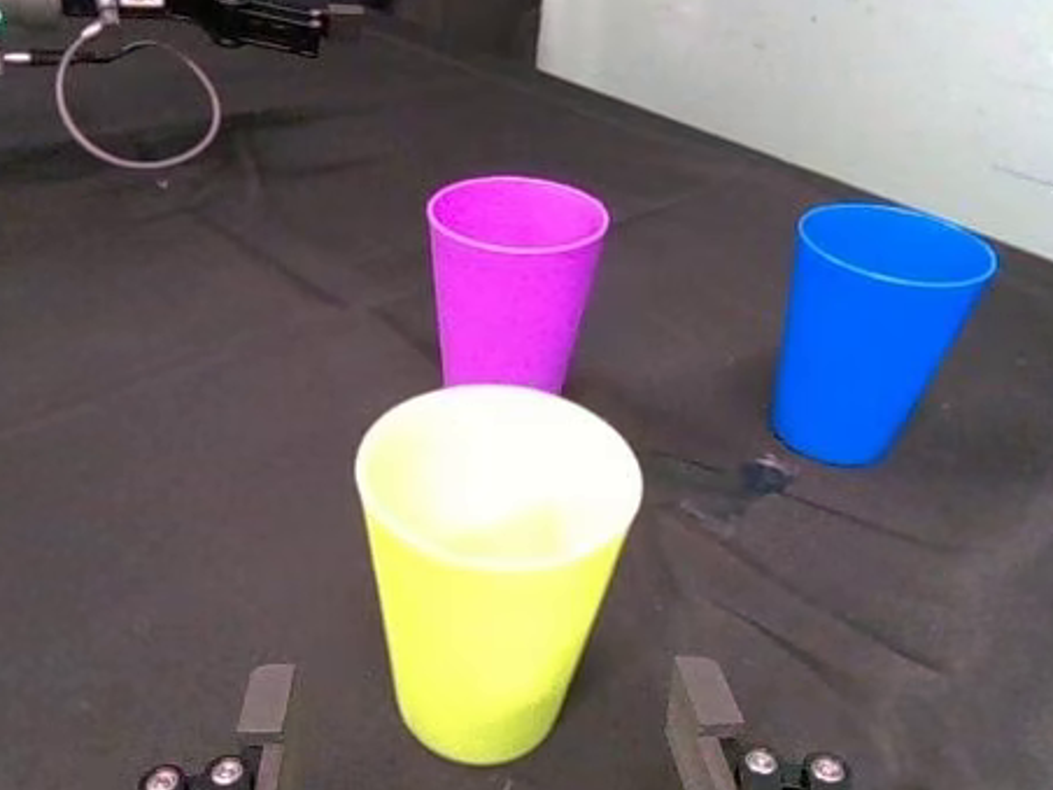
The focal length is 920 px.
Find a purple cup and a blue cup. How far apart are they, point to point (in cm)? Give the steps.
Purple cup: at (523, 308), depth: about 30.9 cm
Blue cup: at (891, 280), depth: about 28.7 cm
Gap across the image: about 11.4 cm
Depth gap = 30.9 - 28.7 = 2.2 cm
Total distance = sqrt(gap across the image^2 + depth gap^2) = sqrt(11.4^2 + 2.2^2) = 11.6 cm
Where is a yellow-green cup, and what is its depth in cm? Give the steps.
Location: (502, 495)
Opposite edges: (405, 719), (532, 391)
Apparent size = sqrt((532 - 405)^2 + (719 - 391)^2) = 352 px
Physical size: about 9.1 cm
Distance = focal length * physical size / apparent size = 920 * 9.1 / 352 = 23.8 cm
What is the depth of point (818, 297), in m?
0.309
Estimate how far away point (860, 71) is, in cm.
80.2
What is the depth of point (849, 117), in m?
0.825
